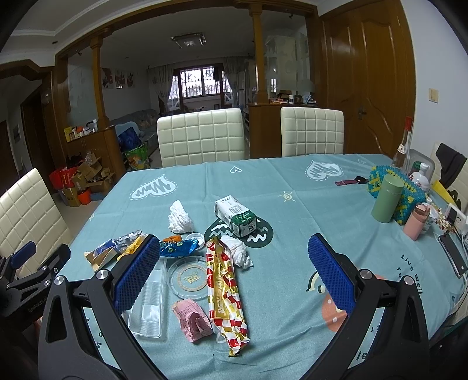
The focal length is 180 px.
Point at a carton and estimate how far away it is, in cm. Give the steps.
Location: (236, 215)
Edge pixels: (226, 224), (244, 206)
Apparent size = √((244 - 226)² + (224 - 206)²) = 25 px
True size ≈ 5.4 cm
Depth = focal length · true size / apparent size = 180 · 5.4 / 25 = 38.9 cm
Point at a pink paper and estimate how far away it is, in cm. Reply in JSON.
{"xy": [194, 321], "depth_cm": 16.9}
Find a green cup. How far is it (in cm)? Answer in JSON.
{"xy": [385, 203], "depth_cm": 32.5}
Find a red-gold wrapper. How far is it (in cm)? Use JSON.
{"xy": [226, 314], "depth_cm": 21.2}
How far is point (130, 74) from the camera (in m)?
3.530
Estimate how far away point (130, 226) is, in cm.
40.5
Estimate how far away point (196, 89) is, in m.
4.969
